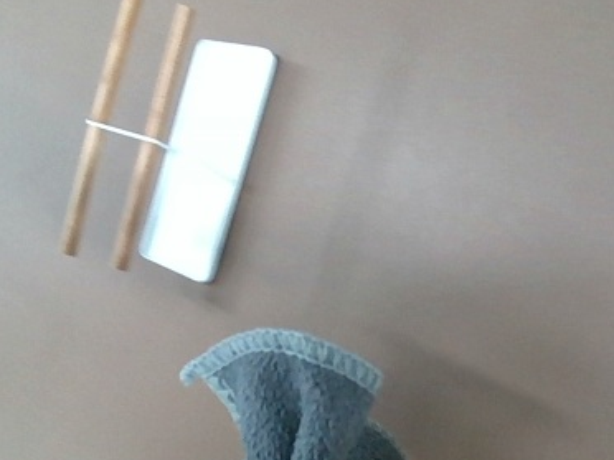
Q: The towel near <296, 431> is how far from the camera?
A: About 14.4 centimetres
